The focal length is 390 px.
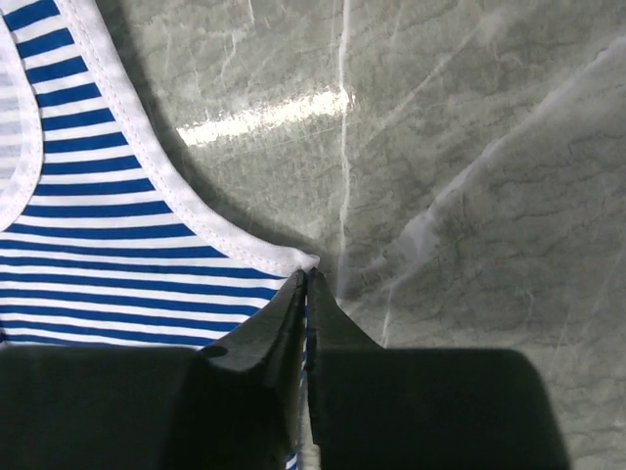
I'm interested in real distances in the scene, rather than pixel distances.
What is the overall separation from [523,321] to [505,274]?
0.064 feet

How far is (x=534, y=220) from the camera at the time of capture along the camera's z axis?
0.397ft

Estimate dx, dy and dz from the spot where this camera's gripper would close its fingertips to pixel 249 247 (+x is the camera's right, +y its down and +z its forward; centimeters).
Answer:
(-2.2, -1.3, 0.0)

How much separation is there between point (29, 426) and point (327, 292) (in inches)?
3.60

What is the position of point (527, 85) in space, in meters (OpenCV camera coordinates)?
(0.059, -0.042, 0.109)

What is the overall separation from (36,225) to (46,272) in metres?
0.03

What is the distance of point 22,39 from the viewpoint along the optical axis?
0.14 metres

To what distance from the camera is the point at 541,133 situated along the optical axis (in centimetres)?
11.2

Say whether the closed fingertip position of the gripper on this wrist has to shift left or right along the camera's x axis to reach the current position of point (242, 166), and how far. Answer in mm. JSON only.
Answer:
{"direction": "left", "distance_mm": 24}

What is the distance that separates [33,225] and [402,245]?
0.554ft

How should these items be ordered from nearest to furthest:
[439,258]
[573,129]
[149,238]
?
[573,129]
[439,258]
[149,238]

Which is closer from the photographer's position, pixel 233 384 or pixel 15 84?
pixel 233 384

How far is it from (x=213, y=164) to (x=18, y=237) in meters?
0.12

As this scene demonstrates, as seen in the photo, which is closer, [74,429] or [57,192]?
[74,429]

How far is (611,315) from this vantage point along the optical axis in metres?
0.12

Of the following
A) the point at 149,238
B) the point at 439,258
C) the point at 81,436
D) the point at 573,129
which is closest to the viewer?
the point at 81,436

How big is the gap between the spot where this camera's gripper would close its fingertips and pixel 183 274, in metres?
0.06

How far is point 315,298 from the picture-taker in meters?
0.11

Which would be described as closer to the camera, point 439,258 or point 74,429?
point 74,429

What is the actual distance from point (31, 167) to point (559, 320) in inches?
8.58

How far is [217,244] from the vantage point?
5.99 inches

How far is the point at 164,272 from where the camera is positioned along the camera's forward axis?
167 millimetres

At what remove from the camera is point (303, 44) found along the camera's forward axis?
121 millimetres

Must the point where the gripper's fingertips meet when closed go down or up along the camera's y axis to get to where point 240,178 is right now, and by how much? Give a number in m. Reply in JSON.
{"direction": "up", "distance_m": 0.039}

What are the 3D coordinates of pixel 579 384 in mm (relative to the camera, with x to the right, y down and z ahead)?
(93, 54, 136)

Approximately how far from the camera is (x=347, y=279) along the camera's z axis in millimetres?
147

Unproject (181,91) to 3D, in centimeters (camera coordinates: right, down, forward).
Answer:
(-5.1, -5.1, 13.8)
